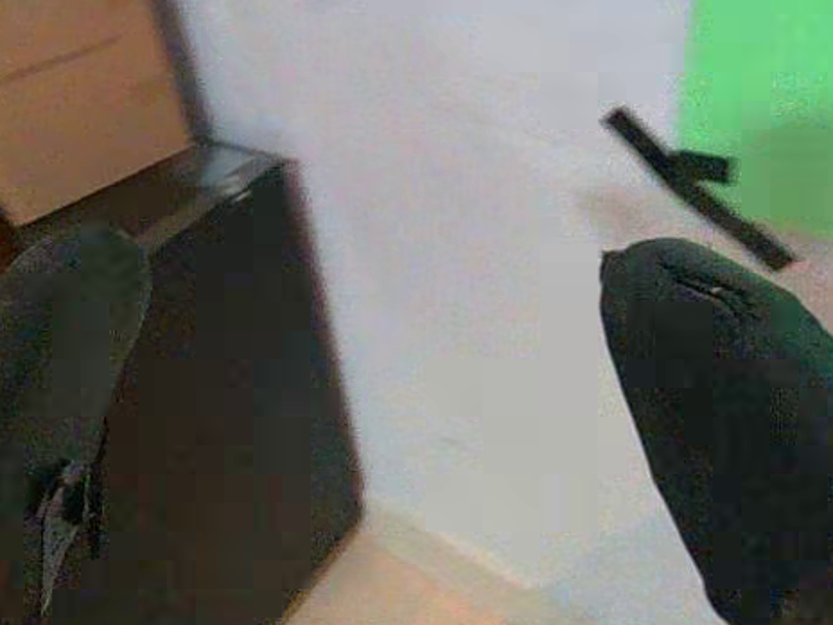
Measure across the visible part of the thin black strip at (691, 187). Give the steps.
Real size ≈ 12.2 cm
Edge pixels: (609, 116), (784, 267)
Apparent size = √((784 - 609)² + (267 - 116)²) = 231 px
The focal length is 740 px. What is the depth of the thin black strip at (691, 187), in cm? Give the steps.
Depth = focal length × real size / apparent size = 740 × 12.2 / 231 = 39.1 cm
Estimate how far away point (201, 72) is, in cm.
63.6
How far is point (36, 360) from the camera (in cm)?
6.9
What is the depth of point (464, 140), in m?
0.503
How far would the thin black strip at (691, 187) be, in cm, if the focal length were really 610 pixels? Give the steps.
Depth = focal length × real size / apparent size = 610 × 12.2 / 231 = 32.2 cm
